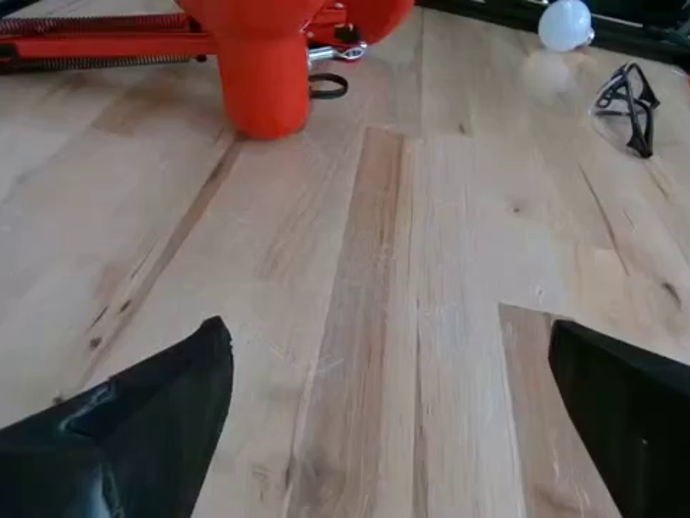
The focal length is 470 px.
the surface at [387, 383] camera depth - 20.2 cm.
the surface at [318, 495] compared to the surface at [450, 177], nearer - The surface at [318, 495].
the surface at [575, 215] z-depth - 31.8 cm.
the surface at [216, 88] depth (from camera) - 36.4 cm.
